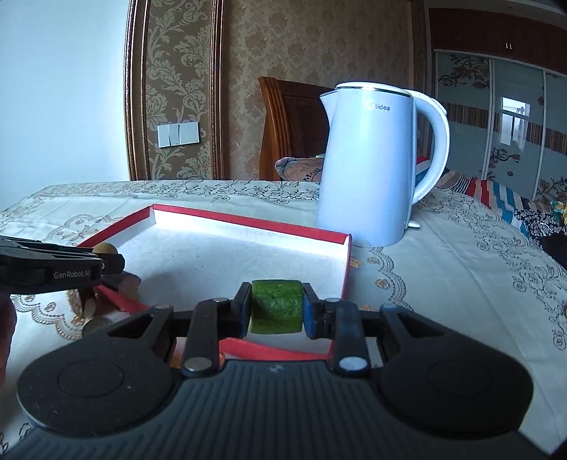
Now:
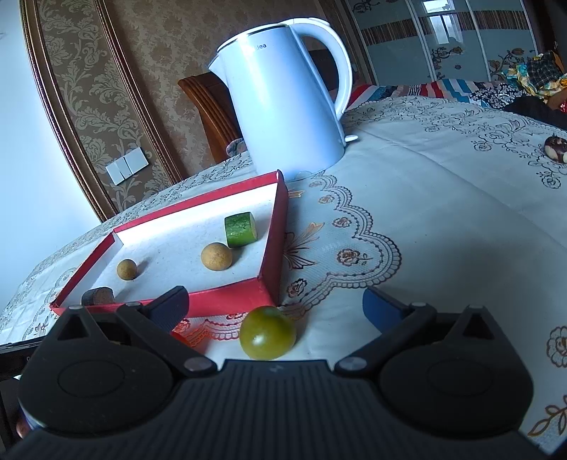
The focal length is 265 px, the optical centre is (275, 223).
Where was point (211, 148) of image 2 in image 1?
[261, 154]
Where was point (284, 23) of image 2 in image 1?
[410, 93]
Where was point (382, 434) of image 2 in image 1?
on the gripper
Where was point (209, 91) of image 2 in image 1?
[284, 100]
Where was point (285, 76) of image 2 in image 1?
[390, 146]
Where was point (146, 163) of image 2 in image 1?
[197, 140]
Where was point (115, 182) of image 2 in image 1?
[160, 145]
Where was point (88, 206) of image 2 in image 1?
[124, 154]
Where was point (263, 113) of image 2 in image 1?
[354, 169]
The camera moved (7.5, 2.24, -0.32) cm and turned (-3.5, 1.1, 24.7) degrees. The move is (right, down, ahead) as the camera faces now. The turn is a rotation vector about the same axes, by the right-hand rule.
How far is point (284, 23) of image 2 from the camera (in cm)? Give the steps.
Match in image 1: (410, 93)
Lens distortion: too large to triangulate
Depth by eye ≈ 30.5 cm
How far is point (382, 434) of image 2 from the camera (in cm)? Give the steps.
Match in image 1: it moves with the camera, so can't triangulate
Depth by eye ≈ 3.3 cm
